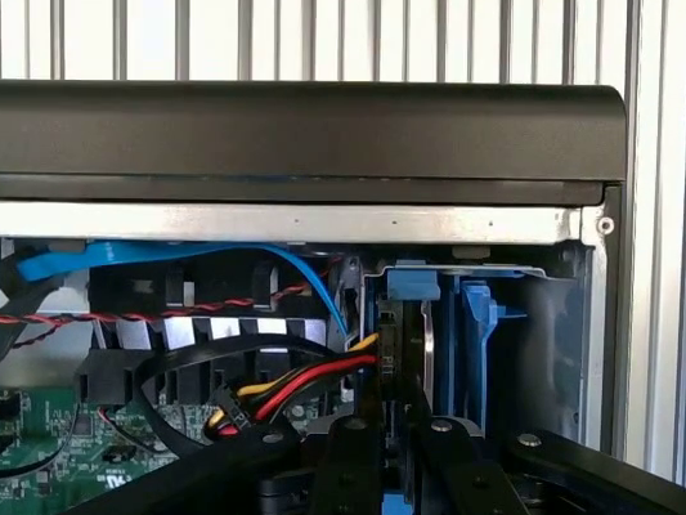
**Question:** Verify: the surface at (595, 265) has smaller depth from the camera than the surface at (331, 273).
**Answer:** yes

**Question:** Estimate, in the real 3D scene, the distance from the disk seen at (403, 348) to the surface at (645, 139). Give it in inches. Number only.
**Answer:** 9.8

**Question:** How far is the disk seen at (403, 348) from me, looking through this camera (inches)? Number only.
**Answer:** 6.7

**Question:** Distance from the surface at (663, 180) to the surface at (331, 273) (inches)? Number only.
**Answer:** 9.5

